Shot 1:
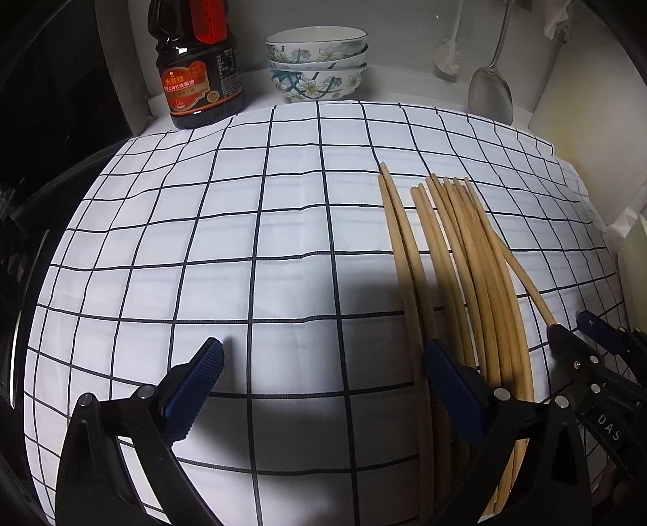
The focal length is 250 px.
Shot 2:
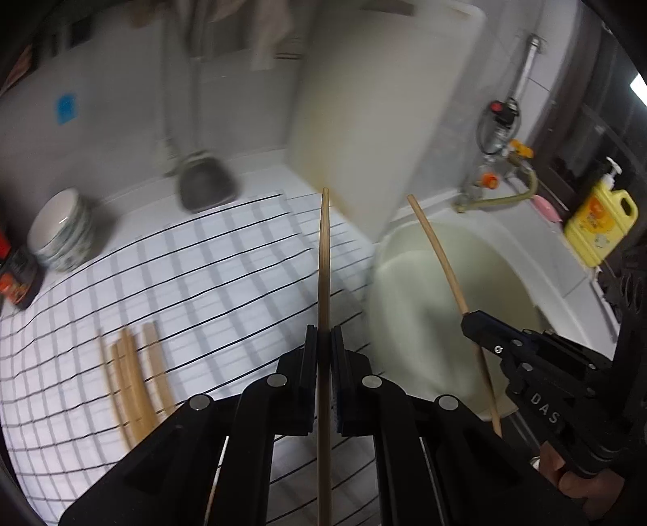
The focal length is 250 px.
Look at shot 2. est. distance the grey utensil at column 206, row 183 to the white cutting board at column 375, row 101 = 27.2 centimeters.
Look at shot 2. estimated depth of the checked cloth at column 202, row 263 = 30.9 centimeters.
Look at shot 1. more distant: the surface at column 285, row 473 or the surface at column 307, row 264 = The surface at column 307, row 264.
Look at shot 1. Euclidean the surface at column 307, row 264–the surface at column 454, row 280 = 9.0 centimeters.
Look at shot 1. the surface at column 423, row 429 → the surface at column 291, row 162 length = 20.5 centimeters.
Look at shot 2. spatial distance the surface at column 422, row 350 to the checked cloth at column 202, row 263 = 30.6 centimeters.
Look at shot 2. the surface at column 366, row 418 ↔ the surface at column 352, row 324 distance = 23.6 centimeters.
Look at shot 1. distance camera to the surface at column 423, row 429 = 9.5 centimeters.
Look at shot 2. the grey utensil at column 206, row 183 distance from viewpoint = 32.9 centimeters.
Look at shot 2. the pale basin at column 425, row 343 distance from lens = 28.0 centimeters.
